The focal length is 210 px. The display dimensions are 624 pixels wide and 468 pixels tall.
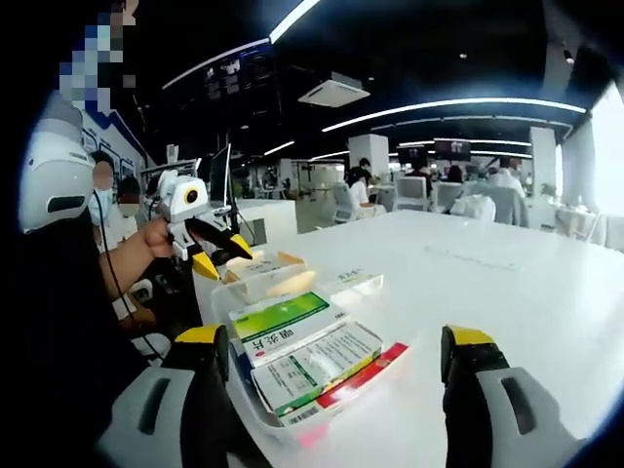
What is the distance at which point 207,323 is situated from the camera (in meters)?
0.279

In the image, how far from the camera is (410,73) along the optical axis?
2352 millimetres

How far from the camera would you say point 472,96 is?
2.586m

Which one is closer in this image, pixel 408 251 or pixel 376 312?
pixel 376 312

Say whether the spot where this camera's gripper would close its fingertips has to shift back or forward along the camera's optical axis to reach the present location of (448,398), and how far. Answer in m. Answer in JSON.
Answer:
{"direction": "back", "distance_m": 0.068}

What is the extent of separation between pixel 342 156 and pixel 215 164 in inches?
198.50

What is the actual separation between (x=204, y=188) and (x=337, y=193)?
2563 millimetres

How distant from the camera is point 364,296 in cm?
35.5

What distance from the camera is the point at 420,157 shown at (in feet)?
10.695

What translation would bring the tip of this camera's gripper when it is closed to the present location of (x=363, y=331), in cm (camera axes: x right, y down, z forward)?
(2.0, 4.2, 7.3)

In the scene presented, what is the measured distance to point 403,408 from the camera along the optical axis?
0.144 metres

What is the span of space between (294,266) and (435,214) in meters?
0.901

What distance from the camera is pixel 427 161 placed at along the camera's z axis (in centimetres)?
318.8

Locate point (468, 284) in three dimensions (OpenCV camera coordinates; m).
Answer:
(0.277, 0.094, 0.353)

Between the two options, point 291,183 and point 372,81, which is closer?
point 372,81

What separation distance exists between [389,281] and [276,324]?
267mm

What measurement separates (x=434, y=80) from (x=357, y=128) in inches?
103.55

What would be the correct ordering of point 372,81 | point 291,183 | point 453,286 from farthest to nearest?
1. point 291,183
2. point 372,81
3. point 453,286

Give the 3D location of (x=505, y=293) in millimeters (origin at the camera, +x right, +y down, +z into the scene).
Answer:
(335, 109, 289)

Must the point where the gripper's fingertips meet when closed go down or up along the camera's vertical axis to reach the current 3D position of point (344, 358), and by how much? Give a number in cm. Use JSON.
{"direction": "down", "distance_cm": 5.5}

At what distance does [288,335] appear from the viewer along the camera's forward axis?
192 millimetres

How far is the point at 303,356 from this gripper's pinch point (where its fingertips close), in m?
0.081

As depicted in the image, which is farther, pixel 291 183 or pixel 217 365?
pixel 291 183

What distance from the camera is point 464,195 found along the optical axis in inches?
48.45

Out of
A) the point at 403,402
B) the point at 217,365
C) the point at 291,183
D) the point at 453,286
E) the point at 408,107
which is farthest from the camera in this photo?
the point at 291,183

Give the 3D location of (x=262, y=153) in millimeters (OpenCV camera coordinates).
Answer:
(-1820, -2178, 4784)

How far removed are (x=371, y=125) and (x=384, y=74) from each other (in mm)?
2228
